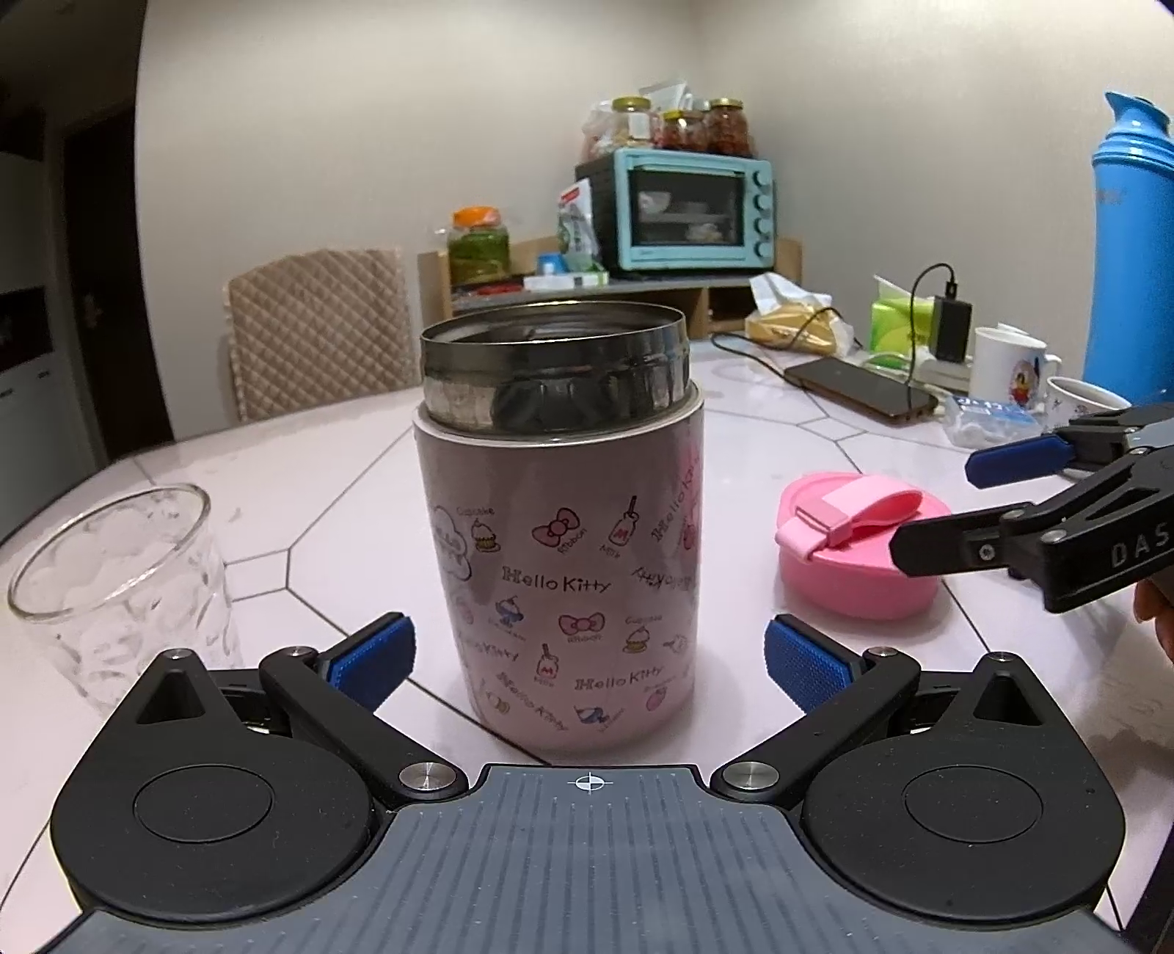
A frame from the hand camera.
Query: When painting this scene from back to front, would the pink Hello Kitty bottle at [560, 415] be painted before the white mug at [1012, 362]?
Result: No
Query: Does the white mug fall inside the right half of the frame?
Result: Yes
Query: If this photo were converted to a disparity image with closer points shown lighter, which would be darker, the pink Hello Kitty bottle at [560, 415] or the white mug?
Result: The white mug
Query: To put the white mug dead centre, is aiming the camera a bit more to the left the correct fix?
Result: No
